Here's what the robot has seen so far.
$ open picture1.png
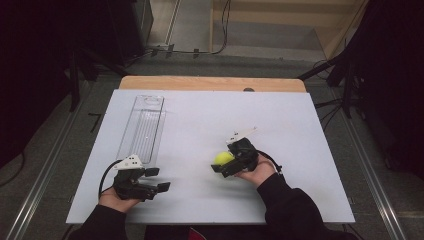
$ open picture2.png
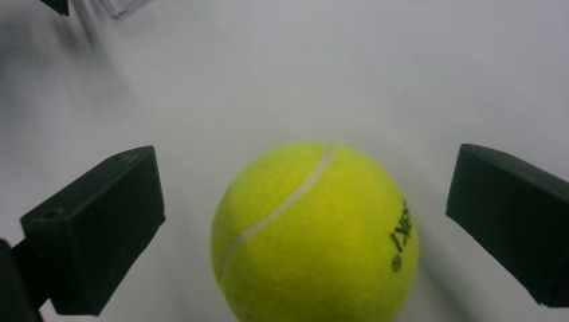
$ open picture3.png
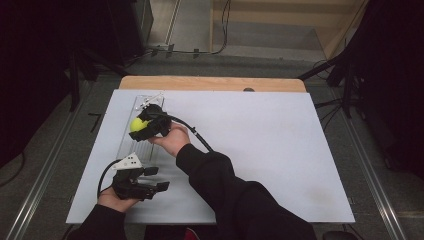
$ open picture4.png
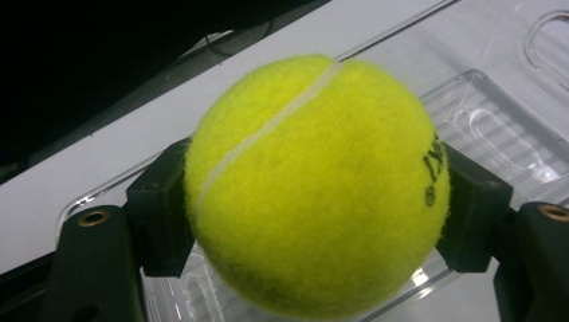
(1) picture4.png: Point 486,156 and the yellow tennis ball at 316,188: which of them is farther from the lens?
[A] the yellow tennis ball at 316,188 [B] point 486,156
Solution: [B]
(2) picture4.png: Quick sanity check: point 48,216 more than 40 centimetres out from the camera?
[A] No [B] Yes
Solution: [A]
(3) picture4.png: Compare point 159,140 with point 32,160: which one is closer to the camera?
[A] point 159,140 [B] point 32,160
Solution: [A]
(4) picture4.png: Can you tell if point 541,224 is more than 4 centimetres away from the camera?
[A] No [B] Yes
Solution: [B]
